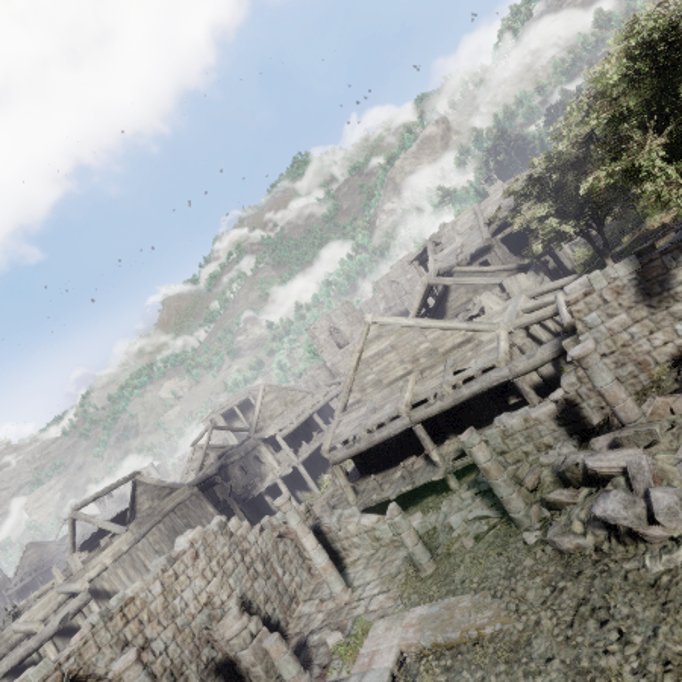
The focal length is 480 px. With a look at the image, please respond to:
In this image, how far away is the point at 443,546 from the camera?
49.9 feet

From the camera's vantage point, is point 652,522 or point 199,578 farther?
point 199,578

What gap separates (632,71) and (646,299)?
5.95 meters

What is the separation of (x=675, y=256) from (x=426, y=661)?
1152 cm

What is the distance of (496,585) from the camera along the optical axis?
12.0 meters

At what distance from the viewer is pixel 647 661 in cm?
806

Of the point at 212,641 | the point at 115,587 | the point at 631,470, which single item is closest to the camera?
the point at 631,470

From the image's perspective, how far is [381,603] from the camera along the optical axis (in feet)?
49.0

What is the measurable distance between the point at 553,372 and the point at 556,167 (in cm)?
1410

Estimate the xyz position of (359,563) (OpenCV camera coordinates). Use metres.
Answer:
(0.61, 8.33, 18.28)

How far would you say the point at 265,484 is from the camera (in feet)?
114

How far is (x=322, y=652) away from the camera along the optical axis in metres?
14.3

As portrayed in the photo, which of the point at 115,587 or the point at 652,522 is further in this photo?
the point at 115,587

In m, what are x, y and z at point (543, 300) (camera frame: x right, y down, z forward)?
(8.06, -1.60, 20.55)

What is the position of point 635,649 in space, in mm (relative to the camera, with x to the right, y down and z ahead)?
(4683, 4978, 8303)

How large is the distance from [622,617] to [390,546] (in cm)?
1009

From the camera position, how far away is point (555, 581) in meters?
10.8

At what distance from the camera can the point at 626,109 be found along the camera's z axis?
44.4 feet

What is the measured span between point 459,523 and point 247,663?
7.72 meters

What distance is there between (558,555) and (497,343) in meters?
8.61

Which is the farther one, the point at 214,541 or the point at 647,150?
the point at 214,541

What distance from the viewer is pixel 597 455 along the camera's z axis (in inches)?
462

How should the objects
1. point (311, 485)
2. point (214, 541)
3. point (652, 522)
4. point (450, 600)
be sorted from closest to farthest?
point (652, 522), point (450, 600), point (214, 541), point (311, 485)
